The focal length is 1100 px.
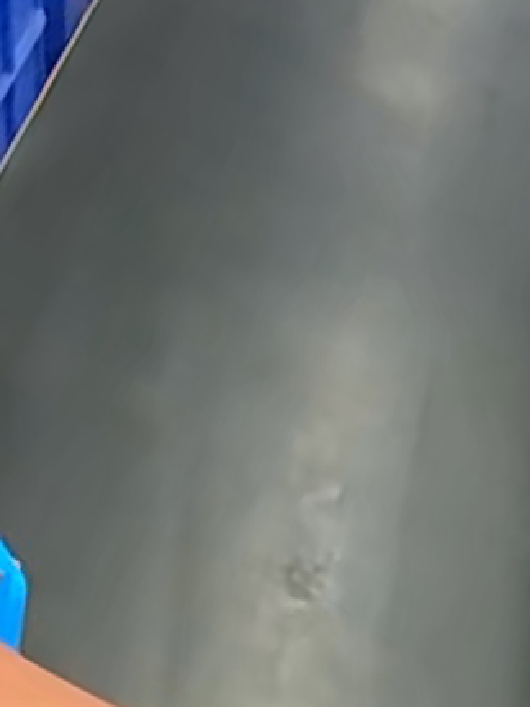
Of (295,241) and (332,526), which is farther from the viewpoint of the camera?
(295,241)

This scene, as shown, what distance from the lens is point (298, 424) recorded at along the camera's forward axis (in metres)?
0.437

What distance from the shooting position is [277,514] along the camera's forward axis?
41.5cm

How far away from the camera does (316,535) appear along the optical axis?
1.348ft

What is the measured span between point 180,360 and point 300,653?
126 mm

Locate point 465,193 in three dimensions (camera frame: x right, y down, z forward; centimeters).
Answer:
(9.6, -7.6, 52.1)

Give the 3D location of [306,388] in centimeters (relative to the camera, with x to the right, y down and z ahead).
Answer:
(1.7, 1.4, 45.0)

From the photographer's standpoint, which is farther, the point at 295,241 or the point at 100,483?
the point at 295,241

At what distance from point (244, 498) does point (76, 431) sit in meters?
0.067

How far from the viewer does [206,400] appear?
440mm

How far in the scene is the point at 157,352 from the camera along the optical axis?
0.458m

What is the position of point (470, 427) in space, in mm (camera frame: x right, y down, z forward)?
(81, 29, 438)

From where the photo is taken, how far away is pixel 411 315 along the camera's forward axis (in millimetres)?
480

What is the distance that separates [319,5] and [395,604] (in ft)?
1.112

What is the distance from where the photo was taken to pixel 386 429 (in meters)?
0.439

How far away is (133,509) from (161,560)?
0.021 metres

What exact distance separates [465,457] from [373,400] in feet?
0.143

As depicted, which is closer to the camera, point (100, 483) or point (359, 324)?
point (100, 483)

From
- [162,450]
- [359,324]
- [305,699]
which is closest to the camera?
[305,699]

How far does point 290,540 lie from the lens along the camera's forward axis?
0.409m

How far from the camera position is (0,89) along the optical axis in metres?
0.851

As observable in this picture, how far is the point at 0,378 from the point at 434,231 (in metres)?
0.209

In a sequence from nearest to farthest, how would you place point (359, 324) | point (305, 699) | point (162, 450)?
1. point (305, 699)
2. point (162, 450)
3. point (359, 324)
